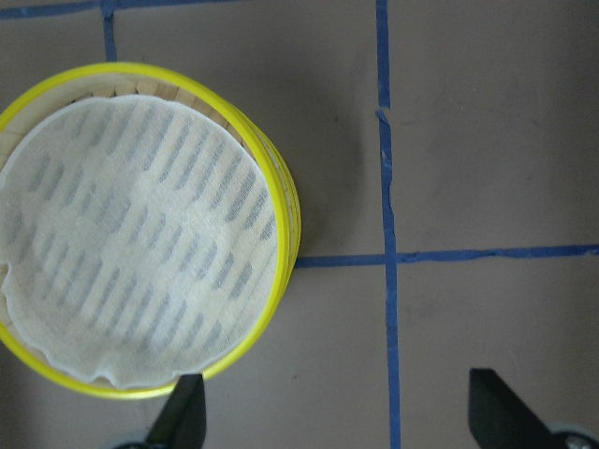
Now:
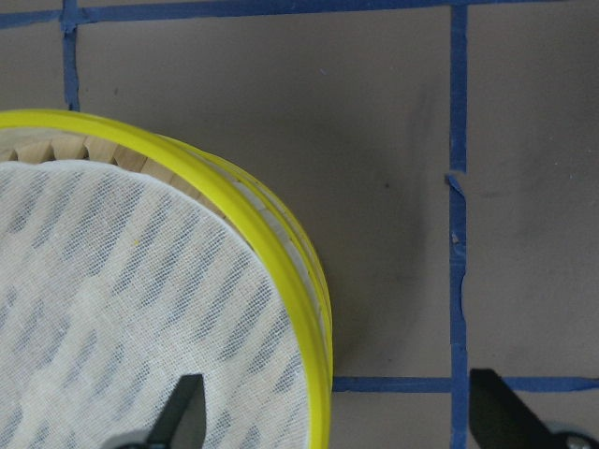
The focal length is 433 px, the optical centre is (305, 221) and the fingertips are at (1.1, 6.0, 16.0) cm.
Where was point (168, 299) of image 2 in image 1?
[192, 184]
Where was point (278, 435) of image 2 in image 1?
[263, 266]
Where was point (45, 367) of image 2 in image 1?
[116, 230]
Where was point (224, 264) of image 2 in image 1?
[225, 160]
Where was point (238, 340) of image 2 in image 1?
[236, 208]
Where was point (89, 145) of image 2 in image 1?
[139, 87]
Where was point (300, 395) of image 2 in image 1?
[276, 240]
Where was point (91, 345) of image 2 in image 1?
[145, 215]
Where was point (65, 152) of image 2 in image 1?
[124, 92]
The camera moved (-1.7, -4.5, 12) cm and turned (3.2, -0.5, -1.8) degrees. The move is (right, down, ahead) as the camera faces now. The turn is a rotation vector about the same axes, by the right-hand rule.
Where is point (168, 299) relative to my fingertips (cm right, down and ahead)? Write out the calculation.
In image 1: (192, 184)
Lens distortion: small
Without the rotation = (192, 184) rotated by (-3.2, 0.5, 1.8) degrees = (197, 205)
Disparity in y = 205 − 299 = -94 px
Pixels from centre = 205 − 221 = -16 px
Depth = (focal length × move down − pixels from centre × move ahead) / disparity = (433 × (-4.5) − (-16) × 12) / (-94) = (-1948.5 − (-192)) / (-94) = -1756.5 / (-94) = 18.7 cm
Right of the camera = (x − centre x) × depth / focal length = (168 − 305) × 18.7 / 433 = -5.9 cm
Down from the camera = (y − centre y) × depth / focal length = (299 − 221) × 18.7 / 433 = 3.4 cm
Offset = (right, down, depth) − fingertips = (-5.9, 3.4, 18.7) − (1.1, 6.0, 16.0) = (-7.0, -2.6, 2.7) cm
Between the fingers? no
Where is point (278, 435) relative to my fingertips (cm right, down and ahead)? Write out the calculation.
In image 1: (263, 266)
Lens distortion: small
Without the rotation = (263, 266) rotated by (-3.2, 0.5, 1.8) degrees = (265, 289)
Disparity in y = 289 − 435 = -146 px
Pixels from centre = 289 − 221 = 68 px
Depth = (focal length × move down − pixels from centre × move ahead) / disparity = (433 × (-4.5) − 68 × 12) / (-146) = (-1948.5 − 816) / (-146) = -2764.5 / (-146) = 18.9 cm
Right of the camera = (x − centre x) × depth / focal length = (278 − 305) × 18.9 / 433 = -1.2 cm
Down from the camera = (y − centre y) × depth / focal length = (435 − 221) × 18.9 / 433 = 9.3 cm
Offset = (right, down, depth) − fingertips = (-1.2, 9.3, 18.9) − (1.1, 6.0, 16.0) = (-2.3, 3.3, 2.9) cm
Between the fingers? no
